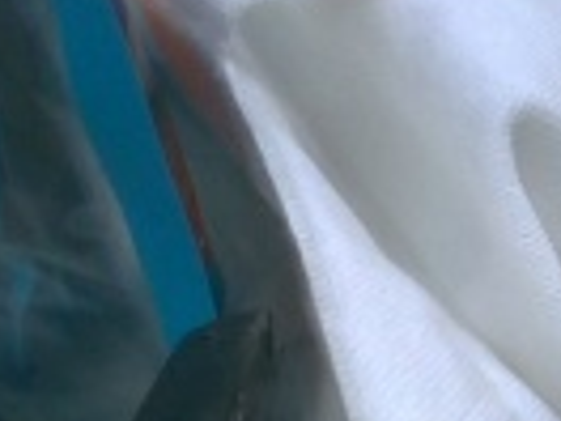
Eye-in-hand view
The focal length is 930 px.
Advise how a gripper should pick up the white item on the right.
Pinch a raised fold gently and lift slowly so that it doesn't snag.
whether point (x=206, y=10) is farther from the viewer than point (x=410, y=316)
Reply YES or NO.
YES
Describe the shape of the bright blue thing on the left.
It is a long, narrow, fairly straight strip running diagonally.
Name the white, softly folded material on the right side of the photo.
White fabric
